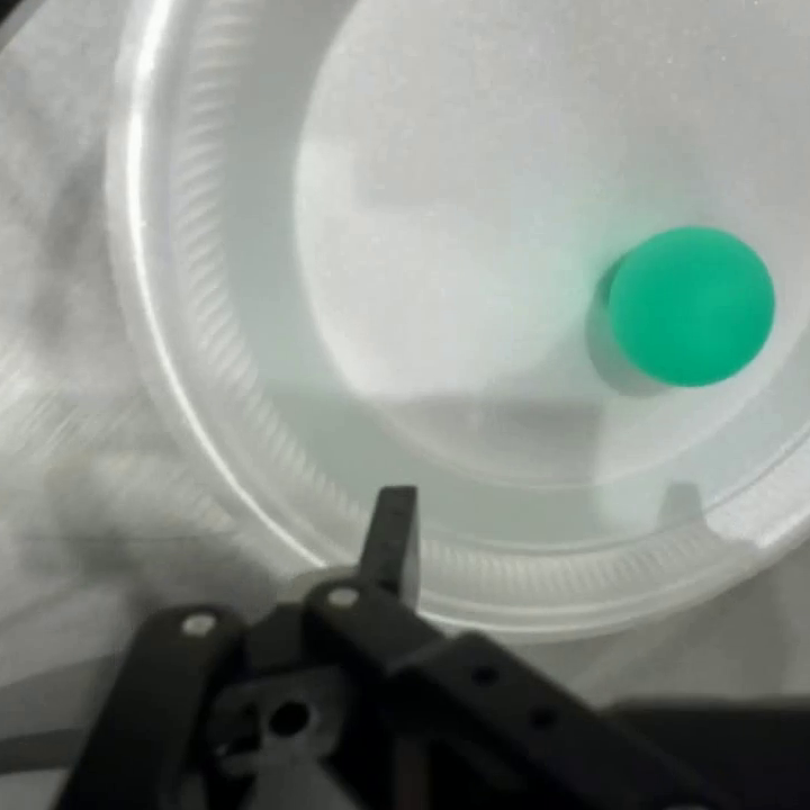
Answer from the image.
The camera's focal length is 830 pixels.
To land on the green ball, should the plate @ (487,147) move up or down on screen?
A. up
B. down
B.
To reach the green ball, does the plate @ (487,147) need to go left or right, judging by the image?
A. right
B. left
A.
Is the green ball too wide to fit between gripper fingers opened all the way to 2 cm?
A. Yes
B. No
A.
